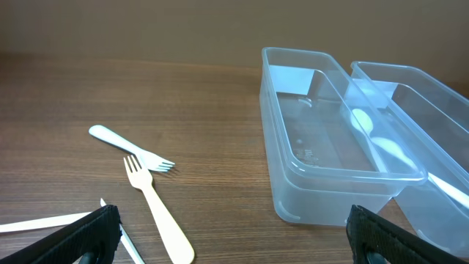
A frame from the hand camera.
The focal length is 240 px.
Do we move right or left to line up with the cream fork located at x=176, y=243?
a. right b. left
b
how far left or right do the fingers have to go to be in line with the white plastic fork located at x=157, y=164
a. 10.4 centimetres to the left b. 10.4 centimetres to the right
a
wrist view, how much up or down to line the jaws with the cream fork located at x=176, y=243?
a. 13.4 centimetres up b. 13.4 centimetres down
b
would 5 centimetres of forward travel leave the gripper short of the cream fork located at x=176, y=243
a. Yes b. No
a
How far forward is the white plastic fork located at x=157, y=164, measured from the fingertips along where the gripper points?
a. 54.1 centimetres b. 32.6 centimetres c. 19.6 centimetres
c
